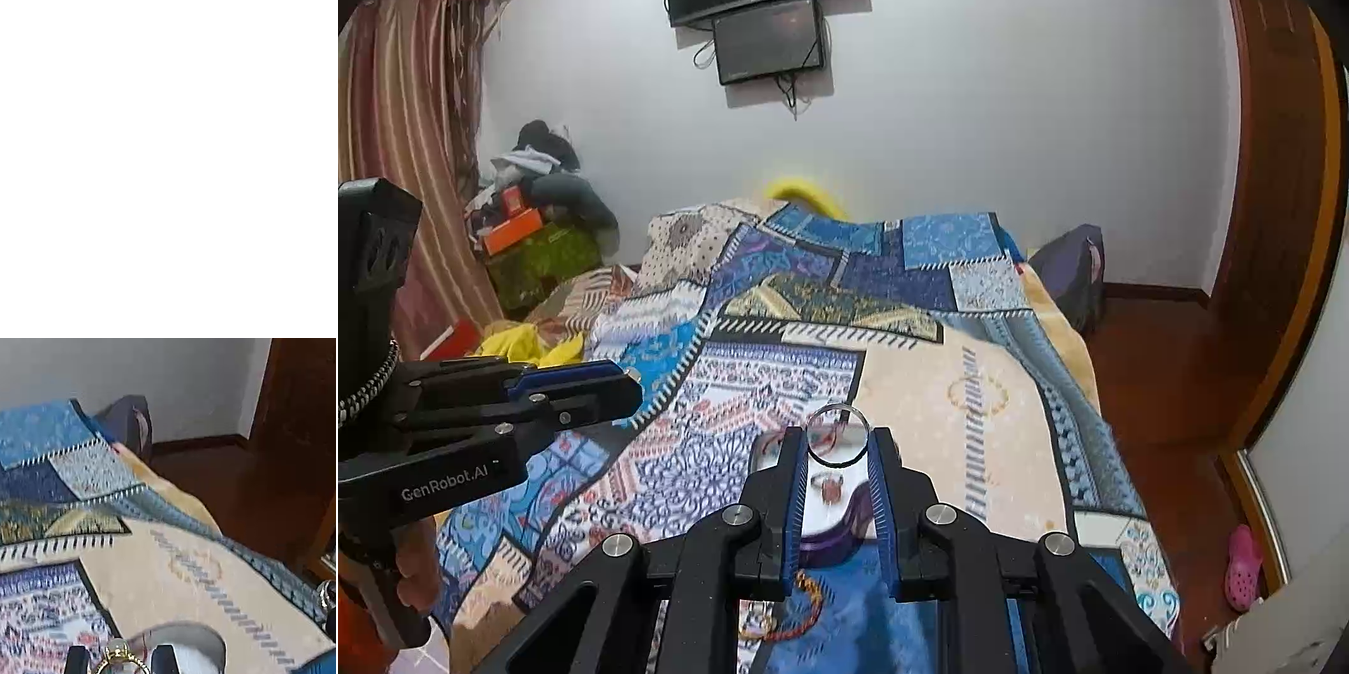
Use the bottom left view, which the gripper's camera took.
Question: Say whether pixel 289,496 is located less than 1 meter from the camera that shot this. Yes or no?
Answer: no

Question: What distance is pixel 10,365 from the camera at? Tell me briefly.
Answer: The depth of pixel 10,365 is 1.31 meters.

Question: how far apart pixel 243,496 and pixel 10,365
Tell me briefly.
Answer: The distance of pixel 243,496 from pixel 10,365 is about 1.19 meters.

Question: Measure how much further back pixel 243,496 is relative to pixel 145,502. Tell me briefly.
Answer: Relative to pixel 145,502, pixel 243,496 is further back by 1.24 meters.

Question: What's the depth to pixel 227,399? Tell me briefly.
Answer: The distance between the lens and pixel 227,399 is 2.16 meters.

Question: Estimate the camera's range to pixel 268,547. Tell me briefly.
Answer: Pixel 268,547 has a depth from the camera of 1.56 meters.

